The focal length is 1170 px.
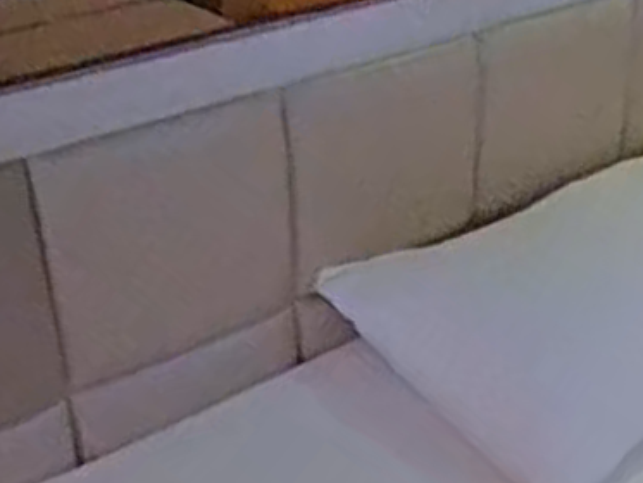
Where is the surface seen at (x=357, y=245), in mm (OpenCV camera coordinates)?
(45, 5, 1444)

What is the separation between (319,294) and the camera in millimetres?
1416

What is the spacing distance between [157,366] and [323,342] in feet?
0.71

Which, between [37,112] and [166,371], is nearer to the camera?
[37,112]

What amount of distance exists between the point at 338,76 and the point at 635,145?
569 millimetres

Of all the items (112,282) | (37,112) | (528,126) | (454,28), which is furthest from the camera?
(528,126)

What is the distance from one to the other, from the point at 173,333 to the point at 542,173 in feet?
2.08

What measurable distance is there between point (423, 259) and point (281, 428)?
30.6cm

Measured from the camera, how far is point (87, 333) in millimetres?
1259

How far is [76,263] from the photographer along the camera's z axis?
122.6 centimetres

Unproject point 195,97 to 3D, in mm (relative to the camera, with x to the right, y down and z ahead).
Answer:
(-133, -152, 1268)

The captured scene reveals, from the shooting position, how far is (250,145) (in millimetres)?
1327

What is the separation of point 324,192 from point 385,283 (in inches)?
5.65

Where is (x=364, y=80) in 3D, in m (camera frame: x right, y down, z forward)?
(0.051, -0.188, 1.389)

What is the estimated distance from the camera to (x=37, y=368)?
4.055 feet

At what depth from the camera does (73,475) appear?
126.2 cm

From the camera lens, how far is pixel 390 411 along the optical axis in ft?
4.40

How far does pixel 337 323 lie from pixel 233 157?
9.82 inches

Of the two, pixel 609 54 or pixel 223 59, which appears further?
pixel 609 54

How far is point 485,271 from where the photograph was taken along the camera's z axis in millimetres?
1505

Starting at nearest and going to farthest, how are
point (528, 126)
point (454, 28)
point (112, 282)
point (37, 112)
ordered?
point (37, 112) → point (112, 282) → point (454, 28) → point (528, 126)

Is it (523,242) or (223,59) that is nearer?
(223,59)

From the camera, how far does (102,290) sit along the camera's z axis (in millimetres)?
1258
